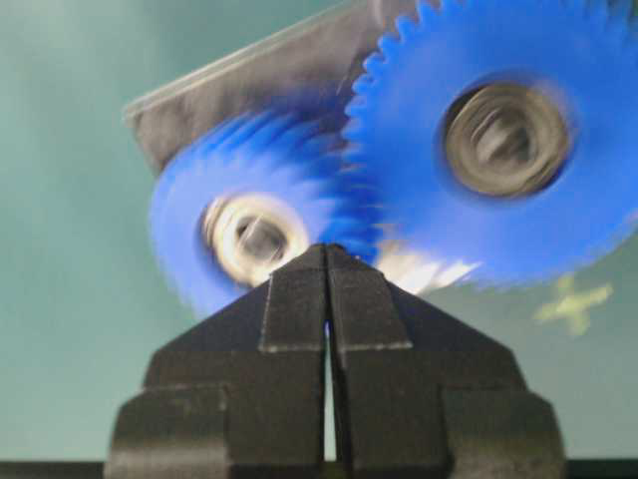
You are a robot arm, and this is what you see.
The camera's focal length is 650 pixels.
Need depth of the point at x=523, y=395 from the camera.

approximately 8.3 cm

Which is at less depth: the point at x=613, y=95 or the point at x=300, y=422?

the point at x=300, y=422

How far from the camera would you say the point at x=352, y=441 is?

approximately 7.7 cm

Judging by depth only, is the point at x=62, y=240 nearer to the viewer than the point at x=176, y=402?

no

Depth to the point at x=332, y=212, please.

approximately 16.5 cm

